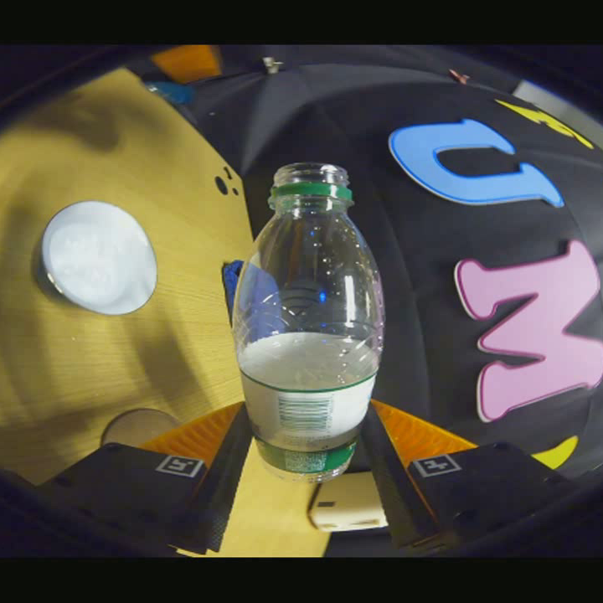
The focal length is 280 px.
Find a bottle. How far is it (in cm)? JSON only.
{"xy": [308, 335], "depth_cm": 9.7}
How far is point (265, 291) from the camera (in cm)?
9.8
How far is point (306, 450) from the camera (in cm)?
11.6
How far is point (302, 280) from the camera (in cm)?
9.4
